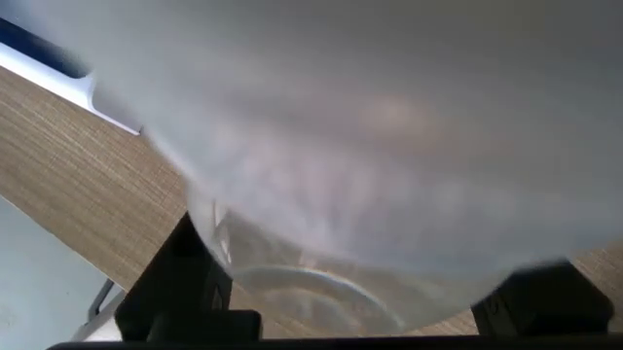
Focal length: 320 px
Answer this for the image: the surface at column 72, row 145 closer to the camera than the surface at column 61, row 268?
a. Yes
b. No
a.
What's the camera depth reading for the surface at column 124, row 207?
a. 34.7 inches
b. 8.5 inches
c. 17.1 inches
b.
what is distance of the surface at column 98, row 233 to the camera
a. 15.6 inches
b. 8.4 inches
b.
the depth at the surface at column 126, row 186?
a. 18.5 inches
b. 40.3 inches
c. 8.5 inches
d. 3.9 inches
c.
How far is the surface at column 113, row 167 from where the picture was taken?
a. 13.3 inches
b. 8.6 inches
b.
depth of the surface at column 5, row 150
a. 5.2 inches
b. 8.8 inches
b.
